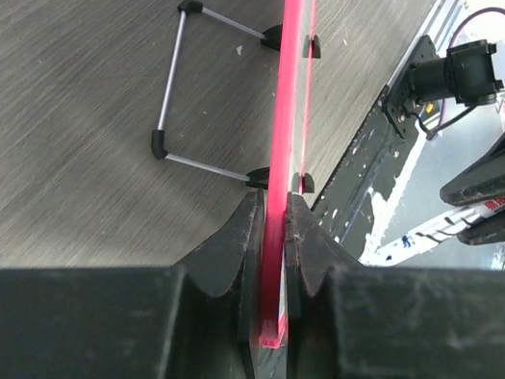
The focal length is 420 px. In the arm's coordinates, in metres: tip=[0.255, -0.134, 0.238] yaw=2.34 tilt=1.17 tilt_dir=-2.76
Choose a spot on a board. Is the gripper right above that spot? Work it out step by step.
Board: at (287, 164)
Spot straight below the gripper: (79, 207)
Gap right in the picture ≈ -0.009 m (as if seen from straight overhead; perspective puts the point's pixel right of the landing spot)
Gap up in the picture ≈ 0.011 m
Picture right, in the arm's axes = (cos(yaw), sin(yaw)) = (cos(2.34), sin(2.34)) = (-0.696, 0.718)
Picture up, in the arm's axes = (-sin(yaw), cos(yaw)) = (-0.718, -0.696)
Move = gap right × picture right + gap up × picture up = -0.009 × (-0.696, 0.718) + 0.011 × (-0.718, -0.696) = (-0.002, -0.014) m
Target = tip + move = (0.255, -0.134) + (-0.002, -0.014) = (0.253, -0.148) m
Length of the move = √((-0.002)² + (-0.014)²) = 0.014 m
Lined up (within 0.02 m)? 0.014 < 0.02, so yes
